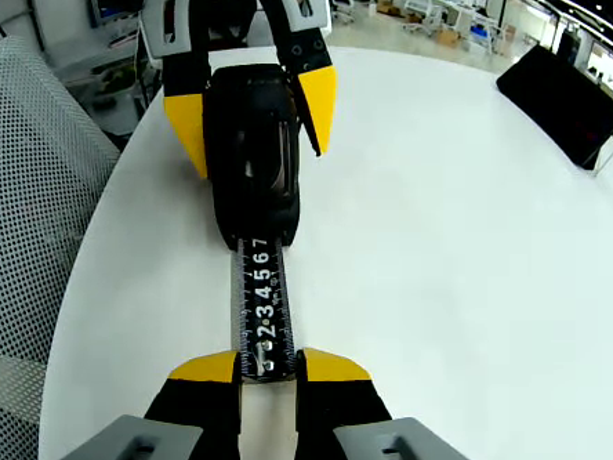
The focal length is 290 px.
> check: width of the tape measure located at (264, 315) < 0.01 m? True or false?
false
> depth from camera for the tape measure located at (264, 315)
About 12.9 cm.
